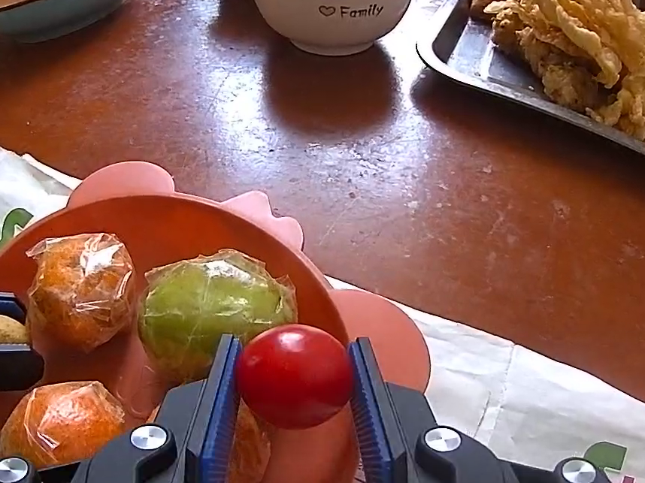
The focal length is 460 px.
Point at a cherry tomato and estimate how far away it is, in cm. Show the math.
Position in the image: (294, 375)
Endpoints: (295, 324), (295, 430)
Size in the image = 430 − 324 = 106 px
True size ≈ 2.6 cm
Depth = focal length × true size ÷ size in the image = 460 × 2.6 ÷ 106 = 11.3 cm
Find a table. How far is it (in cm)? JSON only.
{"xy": [375, 164], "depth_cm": 22.6}
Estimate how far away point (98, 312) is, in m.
0.144
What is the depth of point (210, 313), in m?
0.130
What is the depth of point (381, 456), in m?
0.076
